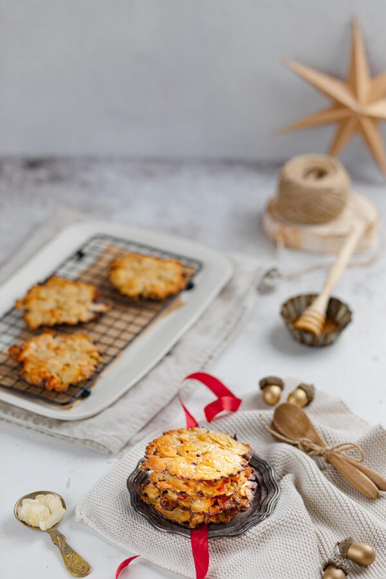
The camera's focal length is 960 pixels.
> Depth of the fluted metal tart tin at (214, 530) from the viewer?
0.788 m
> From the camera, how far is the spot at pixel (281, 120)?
1.360 m
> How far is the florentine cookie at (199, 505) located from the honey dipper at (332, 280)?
0.367 m
